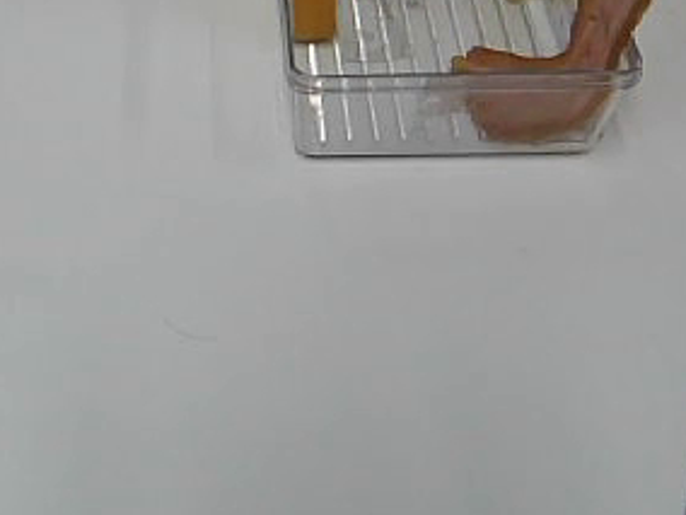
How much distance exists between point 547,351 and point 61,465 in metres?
0.17

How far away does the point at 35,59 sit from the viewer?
0.50 metres

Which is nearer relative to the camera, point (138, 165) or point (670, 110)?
point (138, 165)

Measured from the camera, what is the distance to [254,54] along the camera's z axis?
0.51 m

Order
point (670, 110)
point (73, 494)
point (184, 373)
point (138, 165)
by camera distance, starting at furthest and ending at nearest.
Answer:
point (670, 110) → point (138, 165) → point (184, 373) → point (73, 494)

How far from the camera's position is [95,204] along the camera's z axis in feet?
1.48

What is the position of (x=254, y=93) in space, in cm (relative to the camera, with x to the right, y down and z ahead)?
(-3.7, -6.9, 49.6)

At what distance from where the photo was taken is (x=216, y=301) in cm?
43.1

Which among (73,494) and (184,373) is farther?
(184,373)

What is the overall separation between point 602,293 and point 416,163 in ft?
0.28

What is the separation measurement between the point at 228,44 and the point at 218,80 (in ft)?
0.07

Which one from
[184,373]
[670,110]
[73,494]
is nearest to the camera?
[73,494]

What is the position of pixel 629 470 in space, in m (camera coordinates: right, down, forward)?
(0.091, 0.068, 0.408)

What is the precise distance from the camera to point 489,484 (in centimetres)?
39.8

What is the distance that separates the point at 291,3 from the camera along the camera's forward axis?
502 millimetres

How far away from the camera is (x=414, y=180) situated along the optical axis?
475 mm

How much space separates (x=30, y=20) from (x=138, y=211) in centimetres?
12.1

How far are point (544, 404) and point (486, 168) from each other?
10.7cm

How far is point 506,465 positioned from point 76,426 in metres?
0.14

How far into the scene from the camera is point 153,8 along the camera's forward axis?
52.2 cm

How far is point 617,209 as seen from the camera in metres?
0.48

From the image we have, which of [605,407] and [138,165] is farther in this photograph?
[138,165]

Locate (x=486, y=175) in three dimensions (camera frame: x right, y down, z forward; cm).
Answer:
(5.7, -3.3, 48.1)
